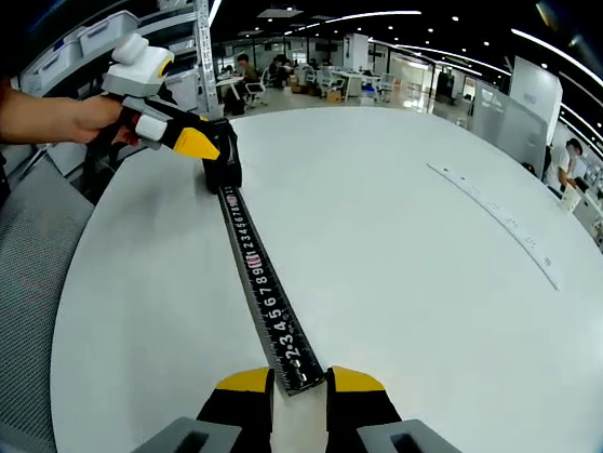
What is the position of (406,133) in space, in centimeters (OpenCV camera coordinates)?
(25.1, -23.2, 48.3)

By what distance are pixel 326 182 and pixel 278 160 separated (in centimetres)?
9.4

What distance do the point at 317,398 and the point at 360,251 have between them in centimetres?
12.6

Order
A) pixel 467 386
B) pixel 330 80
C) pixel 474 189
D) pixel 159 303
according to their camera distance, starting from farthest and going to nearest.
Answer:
pixel 330 80 → pixel 474 189 → pixel 159 303 → pixel 467 386

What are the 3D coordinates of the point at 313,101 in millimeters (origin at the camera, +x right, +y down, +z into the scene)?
(240, -2481, 4025)

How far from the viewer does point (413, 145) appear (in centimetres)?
42.1

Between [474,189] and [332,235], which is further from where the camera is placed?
[474,189]

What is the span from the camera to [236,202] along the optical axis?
0.236 m

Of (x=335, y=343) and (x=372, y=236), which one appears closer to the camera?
(x=335, y=343)

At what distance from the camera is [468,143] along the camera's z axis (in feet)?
1.730

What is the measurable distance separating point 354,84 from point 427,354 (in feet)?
16.122

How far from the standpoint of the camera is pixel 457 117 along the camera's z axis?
12.427ft

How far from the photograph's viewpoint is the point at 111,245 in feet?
0.670

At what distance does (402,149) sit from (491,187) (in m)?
0.191

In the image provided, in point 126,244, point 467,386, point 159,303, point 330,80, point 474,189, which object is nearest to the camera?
point 467,386

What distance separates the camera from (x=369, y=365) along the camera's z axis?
0.121 metres

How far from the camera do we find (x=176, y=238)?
209 mm

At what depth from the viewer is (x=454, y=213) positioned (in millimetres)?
246

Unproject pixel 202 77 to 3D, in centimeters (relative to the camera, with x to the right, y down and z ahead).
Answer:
(-42.6, -67.7, 78.9)

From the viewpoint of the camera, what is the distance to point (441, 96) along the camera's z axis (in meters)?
4.063

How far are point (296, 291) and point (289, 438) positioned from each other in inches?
4.10

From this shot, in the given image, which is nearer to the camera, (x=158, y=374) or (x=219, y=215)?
(x=158, y=374)

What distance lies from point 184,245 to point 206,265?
0.130ft
